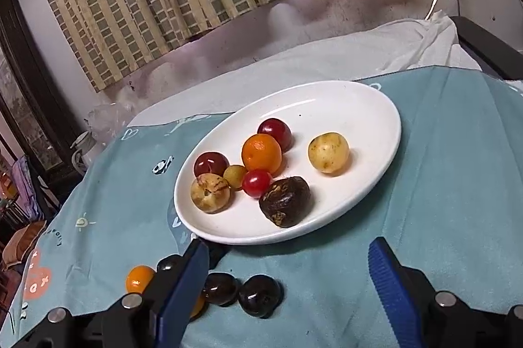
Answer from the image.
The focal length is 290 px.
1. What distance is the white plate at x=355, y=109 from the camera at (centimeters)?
33.2cm
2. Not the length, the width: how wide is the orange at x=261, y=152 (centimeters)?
4.4cm
